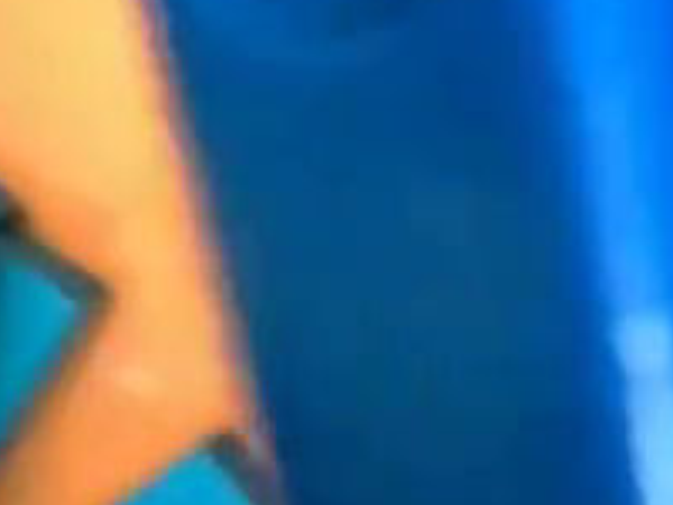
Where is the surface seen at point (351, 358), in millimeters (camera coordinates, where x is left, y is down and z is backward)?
(-1, 5, -48)

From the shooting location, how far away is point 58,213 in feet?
0.854

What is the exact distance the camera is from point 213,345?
10.05 inches

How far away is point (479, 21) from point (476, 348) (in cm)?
1.3

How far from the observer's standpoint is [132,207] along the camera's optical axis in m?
0.255

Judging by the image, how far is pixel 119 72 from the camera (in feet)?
0.825

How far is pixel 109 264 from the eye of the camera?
0.259 m

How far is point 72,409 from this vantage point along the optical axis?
0.878 feet

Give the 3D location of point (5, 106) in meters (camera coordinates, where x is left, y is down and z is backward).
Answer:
(0.067, -0.030, -0.260)

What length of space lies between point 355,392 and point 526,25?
0.017m

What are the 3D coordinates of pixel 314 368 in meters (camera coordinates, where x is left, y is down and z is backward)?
(0.001, 0.005, -0.049)

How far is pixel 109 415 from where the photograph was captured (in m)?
0.265

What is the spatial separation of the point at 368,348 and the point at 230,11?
0.048ft

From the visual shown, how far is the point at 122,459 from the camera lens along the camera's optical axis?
0.873ft

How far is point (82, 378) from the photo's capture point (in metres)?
0.266
